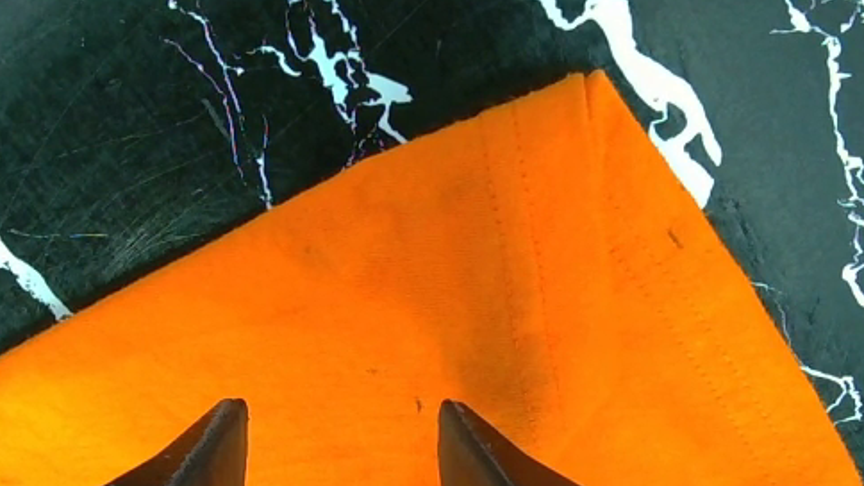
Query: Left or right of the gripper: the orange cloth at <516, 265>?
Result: Right!
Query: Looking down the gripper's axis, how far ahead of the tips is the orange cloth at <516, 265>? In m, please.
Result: I'd say 0.027 meters.
